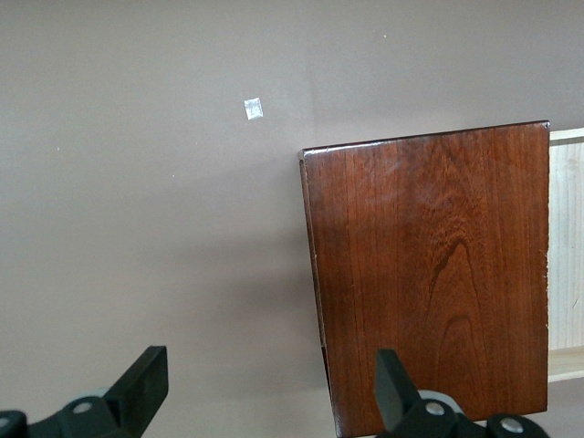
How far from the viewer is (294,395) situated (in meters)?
0.634

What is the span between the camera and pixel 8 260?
0.573m

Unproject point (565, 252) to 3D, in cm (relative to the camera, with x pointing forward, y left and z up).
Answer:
(48.4, -37.3, -4.1)

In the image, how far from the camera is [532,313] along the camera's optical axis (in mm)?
397

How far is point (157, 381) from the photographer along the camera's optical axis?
14.1cm

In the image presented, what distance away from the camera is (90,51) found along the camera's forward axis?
521 millimetres

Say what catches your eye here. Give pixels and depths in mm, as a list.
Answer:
- box [429, 273]: 384 mm

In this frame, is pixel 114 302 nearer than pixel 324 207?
No

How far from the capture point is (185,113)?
1.777 feet

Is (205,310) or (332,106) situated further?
(205,310)

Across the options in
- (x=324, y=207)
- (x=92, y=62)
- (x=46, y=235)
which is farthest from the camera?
(x=46, y=235)

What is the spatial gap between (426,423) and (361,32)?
1.826ft

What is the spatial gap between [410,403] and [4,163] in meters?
0.672

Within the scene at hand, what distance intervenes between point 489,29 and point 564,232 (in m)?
0.322

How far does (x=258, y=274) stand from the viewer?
1.941 feet

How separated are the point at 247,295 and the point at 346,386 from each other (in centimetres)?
24.7

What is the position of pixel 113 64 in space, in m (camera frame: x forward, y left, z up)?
(0.526, 0.272, 0.238)

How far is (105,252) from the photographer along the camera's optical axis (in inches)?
22.69
